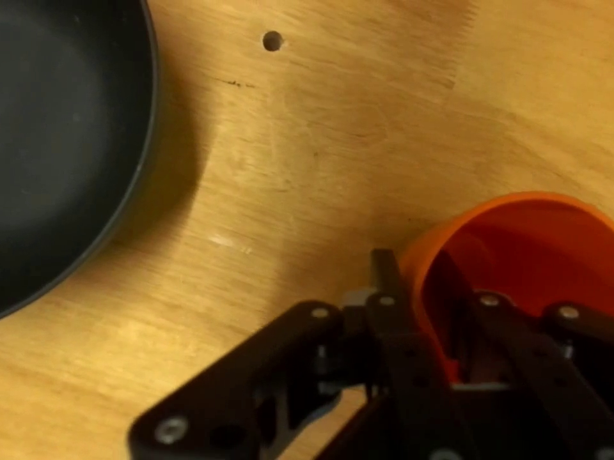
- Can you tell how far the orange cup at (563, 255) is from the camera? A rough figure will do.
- Around 18 centimeters.
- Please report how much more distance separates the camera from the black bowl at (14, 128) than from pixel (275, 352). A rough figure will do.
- Roughly 12 centimeters.
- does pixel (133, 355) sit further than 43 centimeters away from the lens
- no
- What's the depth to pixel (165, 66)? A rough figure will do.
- Maybe 23 centimeters.
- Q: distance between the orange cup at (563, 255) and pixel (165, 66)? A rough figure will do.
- 20 centimeters or so.
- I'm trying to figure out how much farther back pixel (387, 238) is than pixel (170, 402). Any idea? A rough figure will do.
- 14 centimeters more distance.
